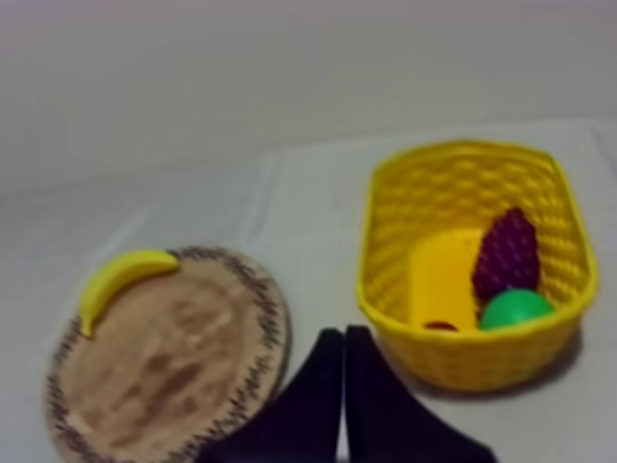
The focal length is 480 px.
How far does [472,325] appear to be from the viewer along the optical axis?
413mm

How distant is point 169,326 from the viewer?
1.701 ft

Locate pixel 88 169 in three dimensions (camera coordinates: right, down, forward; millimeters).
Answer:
(-414, -114, 822)

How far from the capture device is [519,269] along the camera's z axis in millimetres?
394

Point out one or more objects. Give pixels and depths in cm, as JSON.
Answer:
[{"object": "grapes", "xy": [509, 253], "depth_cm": 40.3}, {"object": "banana", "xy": [120, 277], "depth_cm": 55.9}, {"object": "basket", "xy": [478, 358], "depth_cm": 30.7}, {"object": "board", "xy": [169, 365], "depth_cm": 47.7}]

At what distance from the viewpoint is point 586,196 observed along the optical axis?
49.3 centimetres

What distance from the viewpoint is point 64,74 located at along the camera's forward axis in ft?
2.273

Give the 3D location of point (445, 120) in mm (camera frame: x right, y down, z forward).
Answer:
(197, -163, 665)

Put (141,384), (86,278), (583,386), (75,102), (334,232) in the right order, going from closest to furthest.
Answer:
(583,386), (141,384), (334,232), (86,278), (75,102)

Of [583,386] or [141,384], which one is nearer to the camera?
[583,386]

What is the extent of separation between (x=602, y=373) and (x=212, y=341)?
0.378 metres

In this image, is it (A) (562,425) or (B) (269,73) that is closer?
(A) (562,425)

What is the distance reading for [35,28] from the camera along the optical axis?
0.637 metres

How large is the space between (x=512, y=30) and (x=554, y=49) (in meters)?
0.069

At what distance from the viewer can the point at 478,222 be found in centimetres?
49.1

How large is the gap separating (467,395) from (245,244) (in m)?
0.326

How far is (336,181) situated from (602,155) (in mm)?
360

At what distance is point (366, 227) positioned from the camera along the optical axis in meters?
0.392
